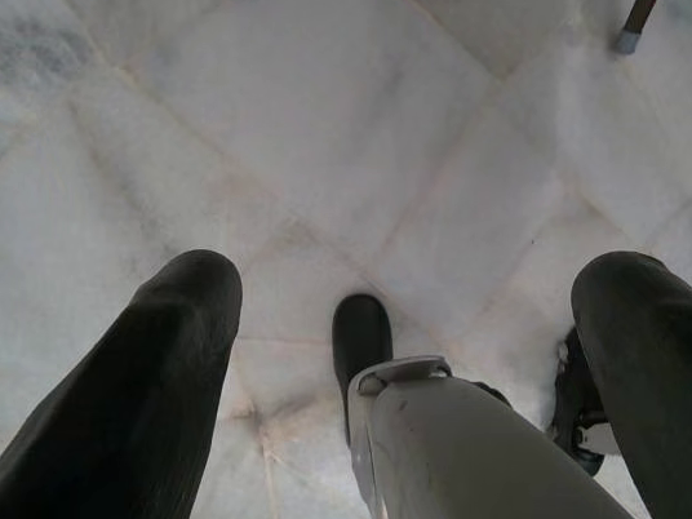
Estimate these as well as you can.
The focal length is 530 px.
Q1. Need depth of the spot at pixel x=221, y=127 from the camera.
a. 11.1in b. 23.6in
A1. b

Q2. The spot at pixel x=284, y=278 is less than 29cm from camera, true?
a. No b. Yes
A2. a

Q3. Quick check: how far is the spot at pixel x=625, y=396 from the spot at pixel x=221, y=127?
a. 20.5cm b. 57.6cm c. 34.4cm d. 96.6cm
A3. b

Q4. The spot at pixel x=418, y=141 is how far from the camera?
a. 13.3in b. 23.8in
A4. b

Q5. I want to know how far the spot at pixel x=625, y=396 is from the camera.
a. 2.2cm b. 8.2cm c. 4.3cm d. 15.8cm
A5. b

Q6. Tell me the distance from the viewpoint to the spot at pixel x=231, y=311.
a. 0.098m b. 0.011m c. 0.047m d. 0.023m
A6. a

